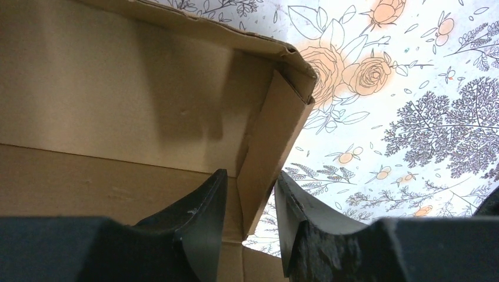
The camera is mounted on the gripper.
- measured fingertip distance to the flowered table cover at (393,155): 0.137 meters
- the box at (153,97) left/right of gripper: left
- gripper advance needed to reach the box: 0.033 meters
